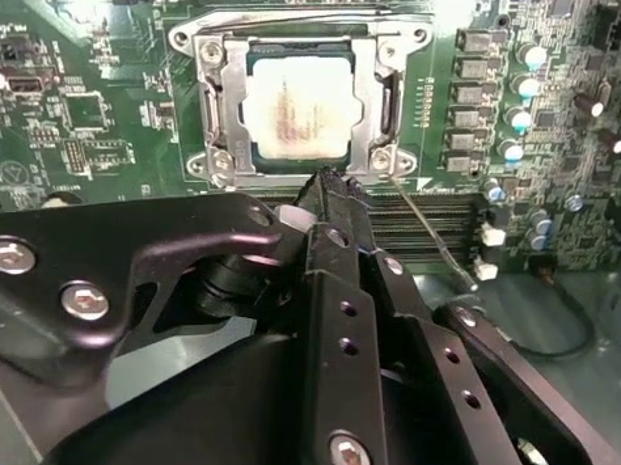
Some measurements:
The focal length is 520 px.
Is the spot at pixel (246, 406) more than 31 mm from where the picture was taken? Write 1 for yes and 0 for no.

1

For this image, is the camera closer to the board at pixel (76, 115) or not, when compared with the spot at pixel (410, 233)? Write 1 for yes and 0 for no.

1

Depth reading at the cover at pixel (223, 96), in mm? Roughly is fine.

210 mm or so.

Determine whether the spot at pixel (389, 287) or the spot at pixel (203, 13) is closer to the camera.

That would be the spot at pixel (389, 287).

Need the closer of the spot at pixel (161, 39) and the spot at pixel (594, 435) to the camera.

That would be the spot at pixel (594, 435).

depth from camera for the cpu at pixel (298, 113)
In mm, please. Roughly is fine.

Maybe 212 mm.

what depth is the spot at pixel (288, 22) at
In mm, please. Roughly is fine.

Its depth is about 199 mm.

